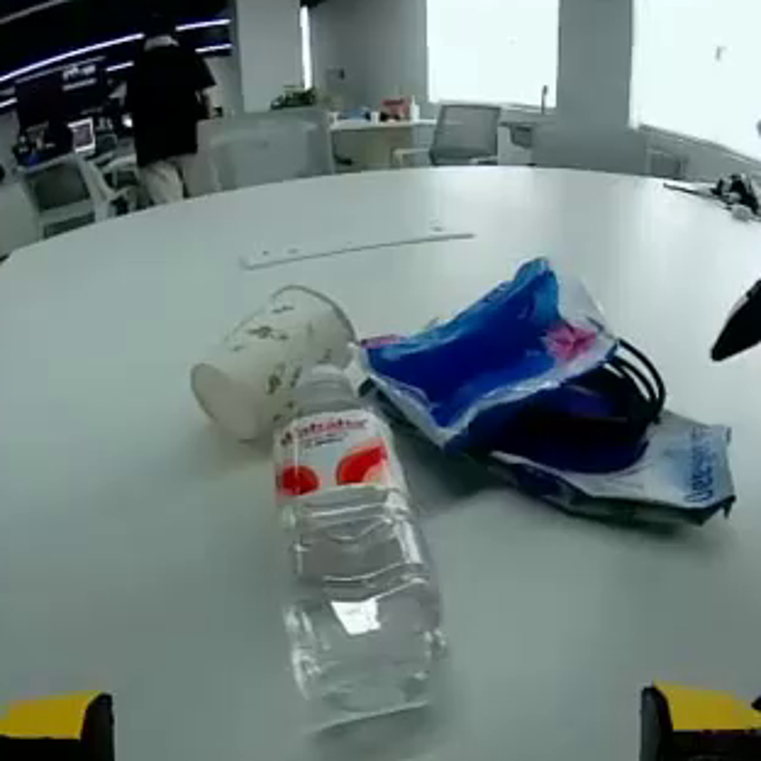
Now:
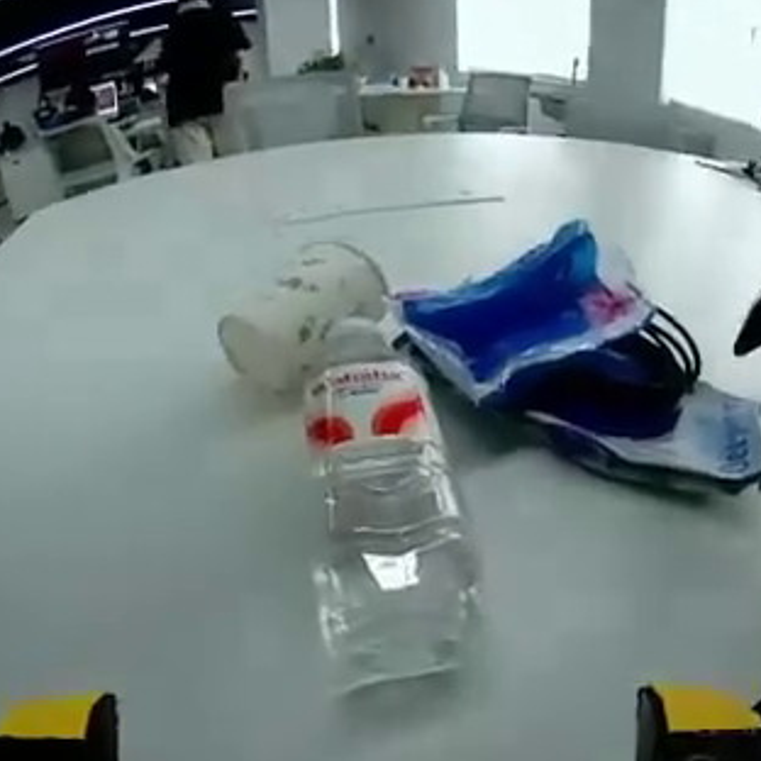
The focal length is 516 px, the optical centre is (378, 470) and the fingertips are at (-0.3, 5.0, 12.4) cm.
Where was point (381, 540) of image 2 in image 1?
[346, 587]
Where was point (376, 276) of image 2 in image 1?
[343, 323]
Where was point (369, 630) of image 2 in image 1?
[340, 671]
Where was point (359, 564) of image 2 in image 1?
[327, 609]
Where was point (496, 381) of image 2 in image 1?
[458, 425]
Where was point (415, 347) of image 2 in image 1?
[380, 393]
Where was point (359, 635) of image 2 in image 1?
[331, 676]
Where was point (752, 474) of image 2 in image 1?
[717, 502]
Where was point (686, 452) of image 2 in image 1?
[651, 484]
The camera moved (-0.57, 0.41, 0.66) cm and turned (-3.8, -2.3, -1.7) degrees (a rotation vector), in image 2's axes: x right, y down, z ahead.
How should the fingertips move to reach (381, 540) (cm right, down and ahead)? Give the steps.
Match in image 1: (346, 587)
Lens distortion: small
Without the rotation = (346, 587) rotated by (3.8, 2.3, 1.7) degrees = (364, 551)
Shift in x = 364 - 381 = -17 px
Pixels from centre = 364 - 378 = -14 px
Depth = (focal length × move right - pixels from centre × move ahead) / shift = (516 × (-0.57) - (-14) × 0.66) / (-17) = (-294.12 - (-9.24)) / (-17) = -284.88 / (-17) = 16.8 cm
Right of the camera = (x - centre x) × depth / focal length = (381 - 378) × 16.8 / 516 = 0.1 cm
Down from the camera = (y - centre y) × depth / focal length = (540 - 470) × 16.8 / 516 = 2.3 cm
Offset = (right, down, depth) - fingertips = (0.1, 2.3, 16.8) - (-0.3, 5.0, 12.4) = (0.4, -2.7, 4.4) cm
Would the fingertips close on that exact spot? no
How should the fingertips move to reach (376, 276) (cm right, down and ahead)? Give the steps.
Match in image 1: (343, 323)
Lens distortion: small
Without the rotation = (343, 323) rotated by (3.8, 2.3, 1.7) degrees = (368, 285)
Shift in y = 285 - 276 = 9 px, too small to triangulate
Depth by eye ≈ 28.9 cm
Right of the camera ≈ -0.1 cm
Down from the camera ≈ -11.4 cm
Offset = (right, down, depth) - fingertips = (-0.1, -11.4, 28.9) - (-0.3, 5.0, 12.4) = (0.2, -16.4, 16.5) cm
Would the fingertips close on that exact spot? no
